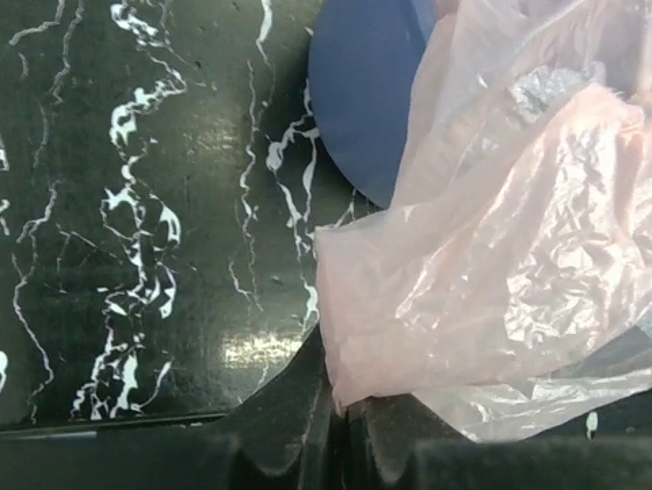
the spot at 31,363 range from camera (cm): 40.2
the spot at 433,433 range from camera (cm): 7.9
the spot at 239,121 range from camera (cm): 42.7
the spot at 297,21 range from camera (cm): 43.6
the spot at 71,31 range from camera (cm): 40.1
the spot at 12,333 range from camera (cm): 39.9
